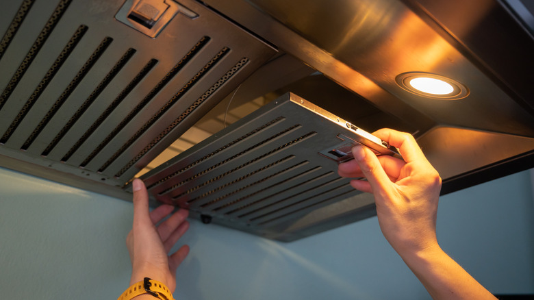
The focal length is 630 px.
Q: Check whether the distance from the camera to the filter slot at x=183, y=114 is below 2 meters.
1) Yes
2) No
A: 1
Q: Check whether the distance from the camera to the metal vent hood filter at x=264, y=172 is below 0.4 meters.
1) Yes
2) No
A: 2
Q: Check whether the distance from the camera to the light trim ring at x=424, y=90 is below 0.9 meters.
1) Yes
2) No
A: 1
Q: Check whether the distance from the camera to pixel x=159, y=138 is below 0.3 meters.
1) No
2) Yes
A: 1
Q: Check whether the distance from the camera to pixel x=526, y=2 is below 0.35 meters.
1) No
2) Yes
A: 1
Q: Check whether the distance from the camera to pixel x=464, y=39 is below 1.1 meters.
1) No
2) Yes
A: 2
